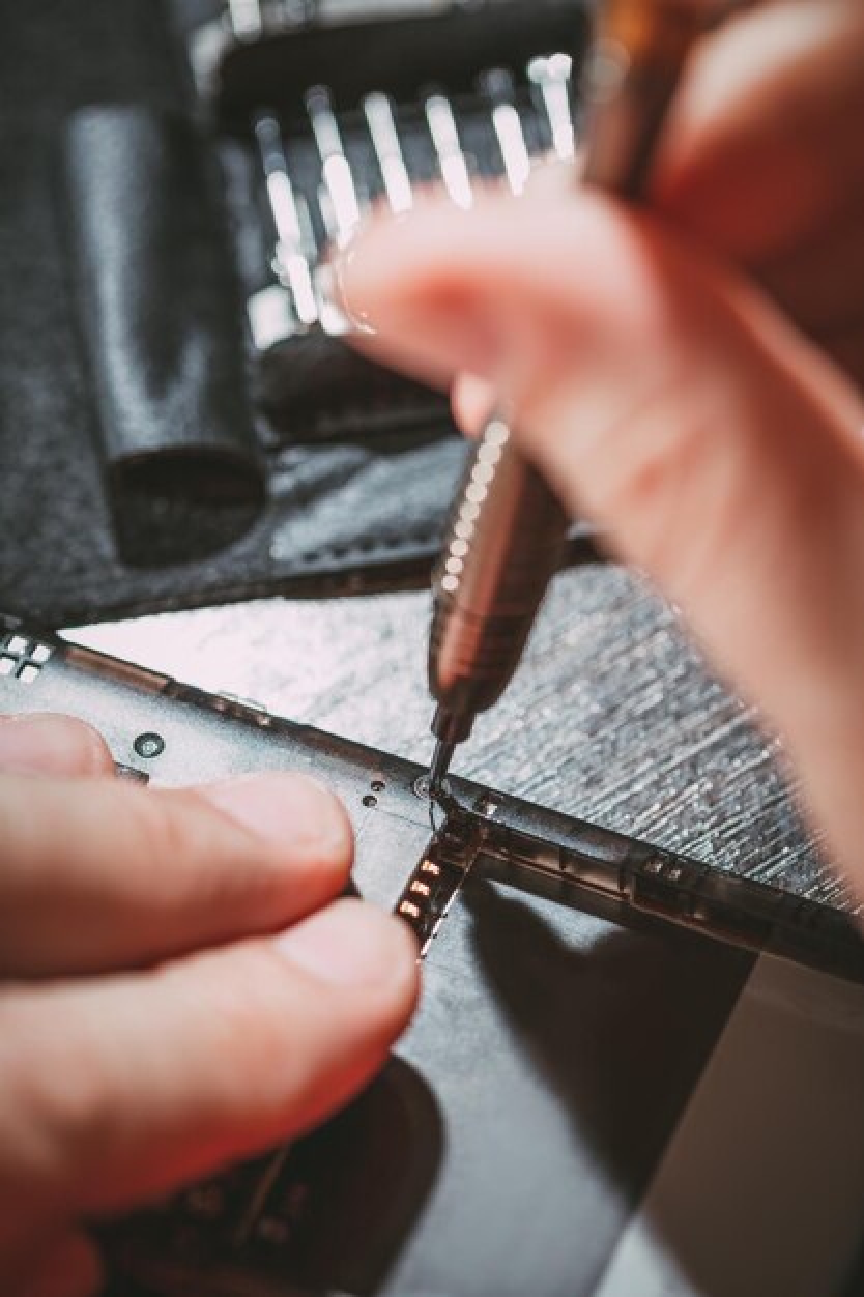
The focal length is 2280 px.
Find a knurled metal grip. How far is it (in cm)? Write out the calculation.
Pixel: (492, 572)
Opposite edges: (463, 711), (506, 423)
Apparent size = √((506 − 463)² + (711 − 423)²) = 291 px
Real size ≈ 2.7 cm
Depth = focal length × real size / apparent size = 2280 × 2.7 / 291 = 21.2 cm
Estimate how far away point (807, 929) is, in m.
0.23
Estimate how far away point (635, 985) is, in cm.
23.1
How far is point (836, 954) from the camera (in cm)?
23.3
